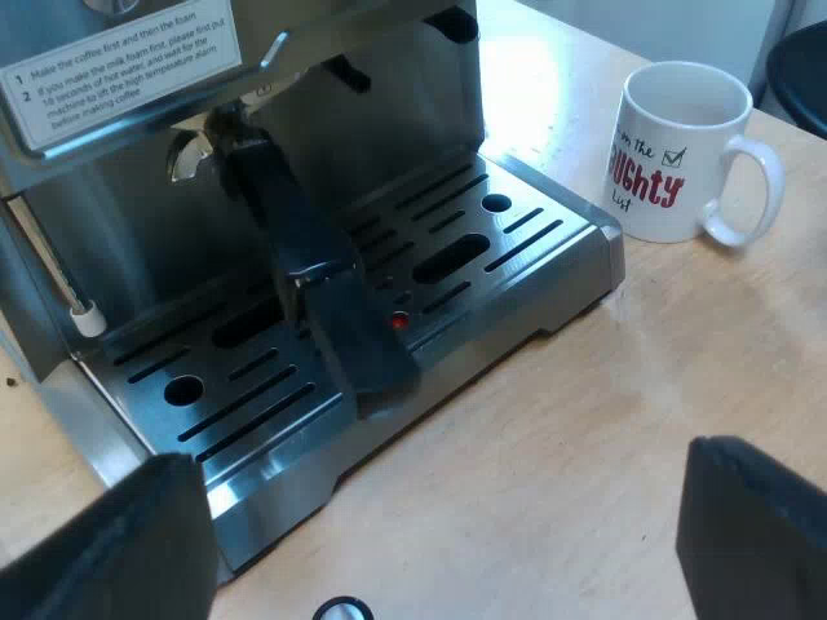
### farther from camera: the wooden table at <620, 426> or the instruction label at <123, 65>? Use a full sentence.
Between the wooden table at <620, 426> and the instruction label at <123, 65>, the object deeper in the scene is the wooden table.

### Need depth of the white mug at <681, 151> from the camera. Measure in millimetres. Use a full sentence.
Measured from the camera, the white mug at <681, 151> is 488 mm away.

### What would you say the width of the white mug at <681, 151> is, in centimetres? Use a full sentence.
In reality, the white mug at <681, 151> is 10.5 cm wide.

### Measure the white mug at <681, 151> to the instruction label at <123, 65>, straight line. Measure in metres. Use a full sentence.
The distance separating the white mug at <681, 151> and the instruction label at <123, 65> is roughly 0.363 m.

